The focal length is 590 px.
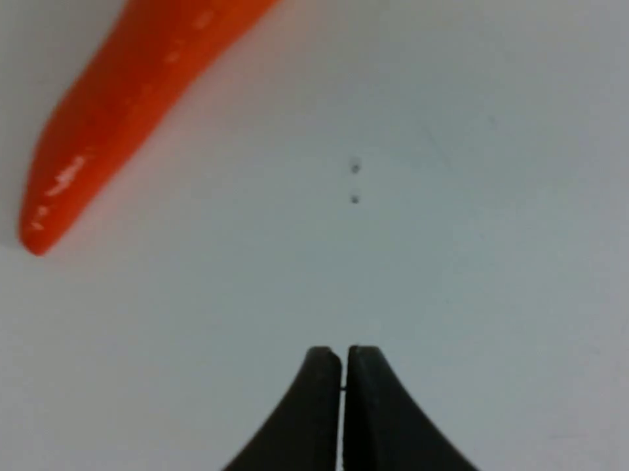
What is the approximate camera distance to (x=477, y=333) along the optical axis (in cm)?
20.4

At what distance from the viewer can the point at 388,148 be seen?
0.21m

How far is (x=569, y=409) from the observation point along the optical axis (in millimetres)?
201

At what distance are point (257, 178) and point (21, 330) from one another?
0.10 metres

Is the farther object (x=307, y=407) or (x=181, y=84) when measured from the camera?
(x=181, y=84)

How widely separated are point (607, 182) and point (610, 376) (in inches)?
2.69

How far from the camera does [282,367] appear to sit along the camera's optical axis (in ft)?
0.66

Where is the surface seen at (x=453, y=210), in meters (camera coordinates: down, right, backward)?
(-0.009, 0.049, -0.209)

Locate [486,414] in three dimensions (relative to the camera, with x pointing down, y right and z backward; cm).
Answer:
(6.1, 5.9, -20.1)

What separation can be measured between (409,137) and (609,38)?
0.08 metres

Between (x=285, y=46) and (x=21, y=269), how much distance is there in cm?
12.1

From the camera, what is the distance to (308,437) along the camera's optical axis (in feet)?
0.27

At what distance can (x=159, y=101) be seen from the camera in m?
0.21

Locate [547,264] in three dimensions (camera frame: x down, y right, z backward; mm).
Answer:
(10, 82, -207)

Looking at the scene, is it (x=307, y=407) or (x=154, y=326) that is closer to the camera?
(x=307, y=407)

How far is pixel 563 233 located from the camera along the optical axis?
0.681ft

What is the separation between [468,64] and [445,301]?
0.09 meters

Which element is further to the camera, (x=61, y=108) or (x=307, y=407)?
(x=61, y=108)

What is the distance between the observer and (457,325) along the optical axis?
0.20 meters

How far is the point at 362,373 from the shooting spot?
10.1 cm

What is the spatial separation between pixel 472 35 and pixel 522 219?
69 mm
